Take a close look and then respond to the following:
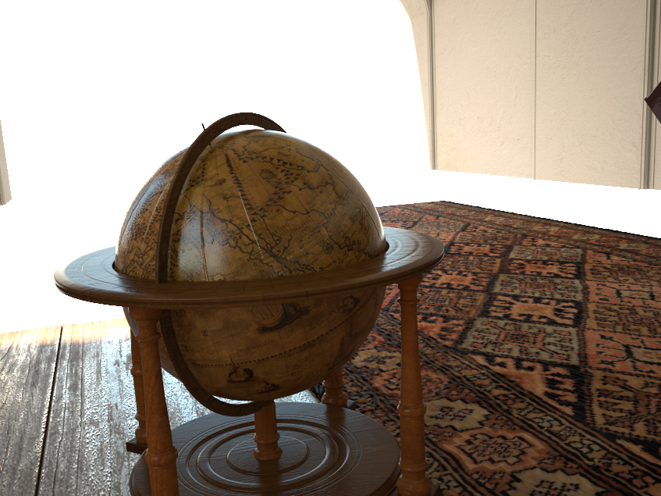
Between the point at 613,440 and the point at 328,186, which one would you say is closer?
the point at 328,186

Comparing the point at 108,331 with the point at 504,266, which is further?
the point at 504,266

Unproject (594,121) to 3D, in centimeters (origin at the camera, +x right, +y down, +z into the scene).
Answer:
(490, -235, 1308)

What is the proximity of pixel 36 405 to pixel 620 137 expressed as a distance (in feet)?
37.6

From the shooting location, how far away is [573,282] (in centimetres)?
566

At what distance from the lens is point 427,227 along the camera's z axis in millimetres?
8934

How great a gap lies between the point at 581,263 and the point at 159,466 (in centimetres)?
526

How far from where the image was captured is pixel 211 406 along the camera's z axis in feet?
7.01

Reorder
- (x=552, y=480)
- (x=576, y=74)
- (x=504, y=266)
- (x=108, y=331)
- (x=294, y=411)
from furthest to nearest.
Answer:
(x=576, y=74)
(x=504, y=266)
(x=108, y=331)
(x=294, y=411)
(x=552, y=480)

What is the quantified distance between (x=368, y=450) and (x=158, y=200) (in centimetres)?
116

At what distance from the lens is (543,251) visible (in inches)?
275

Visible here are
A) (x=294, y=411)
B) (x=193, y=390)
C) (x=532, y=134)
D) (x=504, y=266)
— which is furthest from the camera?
(x=532, y=134)

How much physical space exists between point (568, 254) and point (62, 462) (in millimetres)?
5240

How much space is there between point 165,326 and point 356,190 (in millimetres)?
719

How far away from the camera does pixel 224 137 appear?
2153 mm

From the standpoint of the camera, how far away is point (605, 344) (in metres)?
4.11

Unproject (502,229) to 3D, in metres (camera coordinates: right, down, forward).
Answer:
(2.09, -0.23, 8.50)

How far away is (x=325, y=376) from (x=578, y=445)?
1323mm

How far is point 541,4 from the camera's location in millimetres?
14197

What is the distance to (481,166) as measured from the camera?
1717 centimetres

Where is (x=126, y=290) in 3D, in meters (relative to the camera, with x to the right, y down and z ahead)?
(-0.55, 0.11, 1.84)

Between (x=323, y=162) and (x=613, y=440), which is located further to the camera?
(x=613, y=440)

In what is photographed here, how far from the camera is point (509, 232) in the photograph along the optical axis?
27.1ft
